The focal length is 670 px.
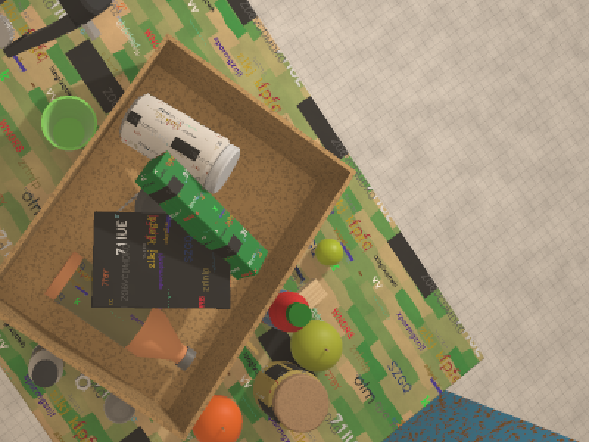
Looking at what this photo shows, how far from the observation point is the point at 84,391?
874mm

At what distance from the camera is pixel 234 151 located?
0.821 metres

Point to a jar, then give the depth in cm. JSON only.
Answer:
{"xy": [290, 397], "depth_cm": 87.7}

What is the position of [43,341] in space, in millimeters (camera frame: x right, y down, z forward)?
(-293, 142, 757)

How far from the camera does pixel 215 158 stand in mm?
810

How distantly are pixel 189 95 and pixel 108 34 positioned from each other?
14.2cm

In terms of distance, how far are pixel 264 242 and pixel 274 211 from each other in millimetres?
47

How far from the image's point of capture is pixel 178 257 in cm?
83.3

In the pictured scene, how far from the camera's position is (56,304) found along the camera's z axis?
0.872 meters

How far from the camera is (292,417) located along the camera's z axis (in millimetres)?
876

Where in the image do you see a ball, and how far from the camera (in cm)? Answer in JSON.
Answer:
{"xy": [329, 252], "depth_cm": 96.6}

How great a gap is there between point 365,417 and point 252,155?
413 mm

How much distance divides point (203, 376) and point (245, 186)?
10.68 inches

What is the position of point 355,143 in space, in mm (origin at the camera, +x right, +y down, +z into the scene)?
(161, -212, 1889)

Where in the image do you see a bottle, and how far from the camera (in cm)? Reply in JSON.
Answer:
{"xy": [287, 313], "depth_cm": 86.6}

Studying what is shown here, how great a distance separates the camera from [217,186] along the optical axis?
83.0 centimetres

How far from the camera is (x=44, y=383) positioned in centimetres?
74.8
